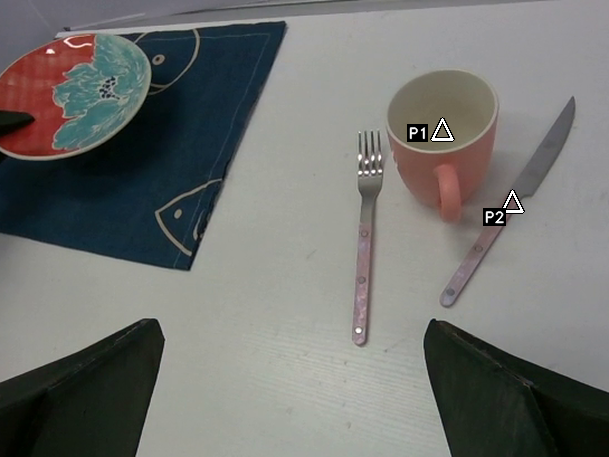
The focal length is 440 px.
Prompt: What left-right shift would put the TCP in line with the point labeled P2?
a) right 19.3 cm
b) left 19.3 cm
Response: a

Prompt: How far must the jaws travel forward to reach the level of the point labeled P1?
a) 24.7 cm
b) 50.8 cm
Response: a

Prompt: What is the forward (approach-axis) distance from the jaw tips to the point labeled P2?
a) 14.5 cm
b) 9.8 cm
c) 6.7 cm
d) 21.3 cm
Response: d

